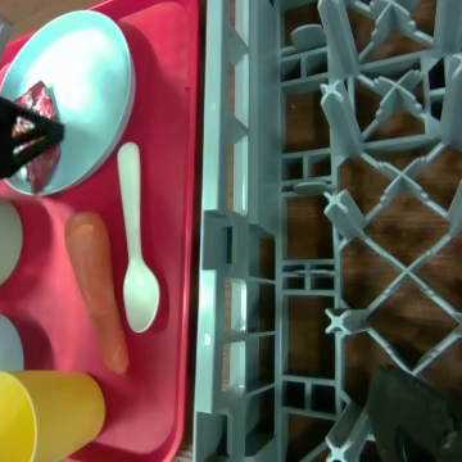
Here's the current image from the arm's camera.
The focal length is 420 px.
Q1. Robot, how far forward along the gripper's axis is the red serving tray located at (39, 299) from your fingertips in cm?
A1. 25.5

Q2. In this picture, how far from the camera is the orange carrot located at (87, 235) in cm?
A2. 33.1

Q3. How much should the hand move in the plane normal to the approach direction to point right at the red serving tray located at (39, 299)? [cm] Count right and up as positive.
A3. (-12.4, -15.0)

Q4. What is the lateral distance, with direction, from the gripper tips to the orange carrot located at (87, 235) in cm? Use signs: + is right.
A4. -6.7

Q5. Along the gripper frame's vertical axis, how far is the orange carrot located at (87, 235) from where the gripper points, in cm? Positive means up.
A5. -7.0

